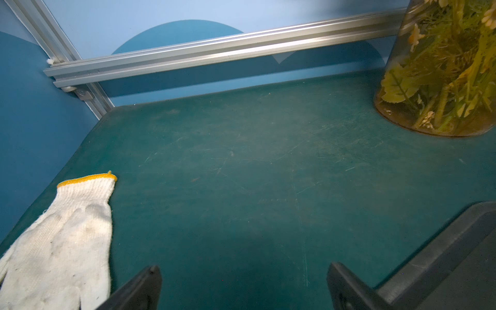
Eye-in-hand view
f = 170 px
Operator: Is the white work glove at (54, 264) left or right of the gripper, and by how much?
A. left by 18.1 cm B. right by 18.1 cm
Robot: A
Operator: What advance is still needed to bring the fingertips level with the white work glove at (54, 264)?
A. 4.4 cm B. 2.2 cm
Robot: A
